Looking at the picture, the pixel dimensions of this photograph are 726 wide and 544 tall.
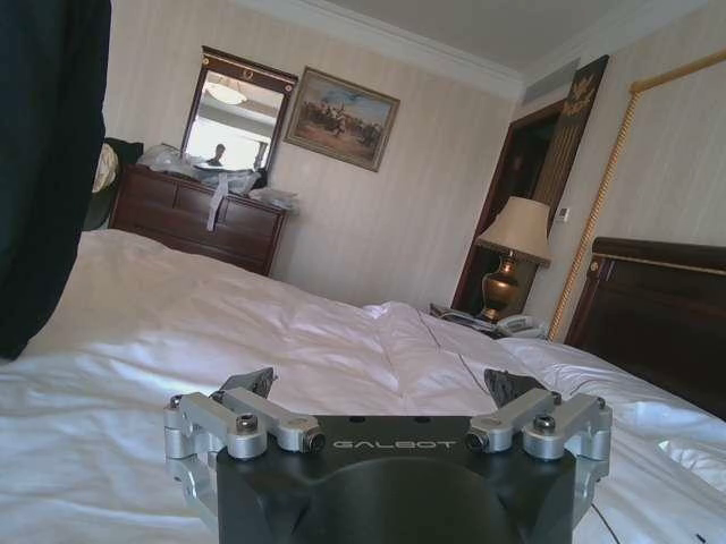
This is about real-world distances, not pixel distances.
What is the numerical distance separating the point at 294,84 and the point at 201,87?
72.4cm

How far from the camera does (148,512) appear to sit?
417mm

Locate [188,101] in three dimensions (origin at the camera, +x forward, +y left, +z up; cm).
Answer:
(350.7, 133.5, 137.4)

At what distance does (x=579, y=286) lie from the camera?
7.363 ft

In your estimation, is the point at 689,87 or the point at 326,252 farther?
the point at 326,252

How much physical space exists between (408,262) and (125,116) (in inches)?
101.41

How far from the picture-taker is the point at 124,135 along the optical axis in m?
3.487

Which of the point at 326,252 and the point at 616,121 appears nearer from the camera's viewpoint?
the point at 616,121

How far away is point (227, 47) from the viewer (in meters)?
3.485

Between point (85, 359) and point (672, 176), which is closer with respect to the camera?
point (85, 359)

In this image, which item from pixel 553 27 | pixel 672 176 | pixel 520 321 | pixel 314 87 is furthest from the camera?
pixel 314 87

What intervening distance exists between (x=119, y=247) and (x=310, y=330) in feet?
2.505

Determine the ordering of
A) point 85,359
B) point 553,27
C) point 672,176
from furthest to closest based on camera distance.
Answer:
point 553,27
point 672,176
point 85,359

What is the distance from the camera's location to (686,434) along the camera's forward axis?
4.019 ft

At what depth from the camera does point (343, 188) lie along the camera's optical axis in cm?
373.1

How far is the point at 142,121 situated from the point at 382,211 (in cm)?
205.2

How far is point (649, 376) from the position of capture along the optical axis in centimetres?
163.2

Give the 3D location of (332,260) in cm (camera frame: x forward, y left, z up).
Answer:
(380.5, 20.7, 12.1)

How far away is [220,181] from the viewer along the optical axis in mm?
3122

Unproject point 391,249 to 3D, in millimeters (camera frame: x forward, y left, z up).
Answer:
(3845, -300, 210)

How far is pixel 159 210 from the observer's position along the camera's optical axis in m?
3.147

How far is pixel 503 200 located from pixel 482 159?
40.3 centimetres

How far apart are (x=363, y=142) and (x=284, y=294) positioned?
94.23 inches
